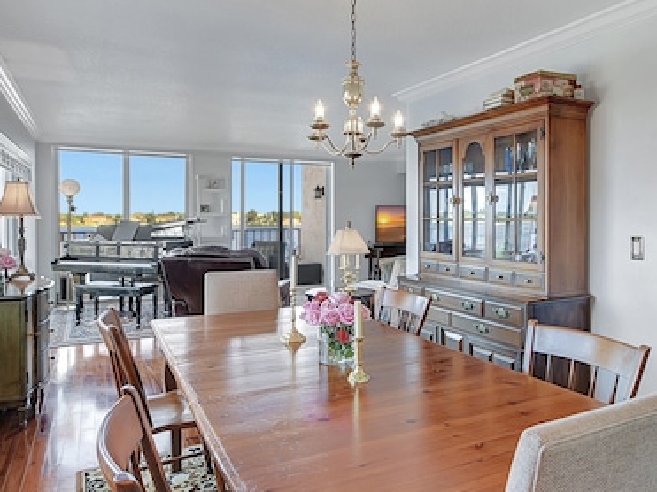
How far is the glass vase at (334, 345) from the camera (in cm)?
201.0
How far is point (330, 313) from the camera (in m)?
1.950
